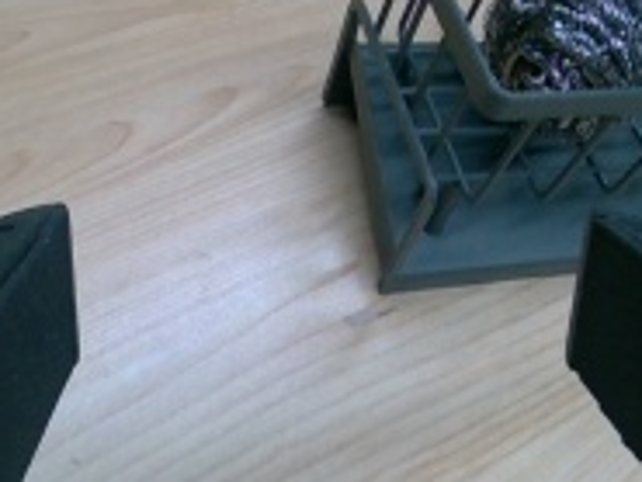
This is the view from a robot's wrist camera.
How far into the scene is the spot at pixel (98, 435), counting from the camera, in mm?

228 millimetres or so.

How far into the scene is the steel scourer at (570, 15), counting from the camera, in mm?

238 millimetres or so.

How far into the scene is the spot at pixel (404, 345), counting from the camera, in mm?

272 millimetres or so.

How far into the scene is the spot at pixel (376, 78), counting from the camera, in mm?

285 millimetres or so.

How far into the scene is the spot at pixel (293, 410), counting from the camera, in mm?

248 millimetres or so.

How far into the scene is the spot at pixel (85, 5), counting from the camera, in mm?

323 millimetres or so.

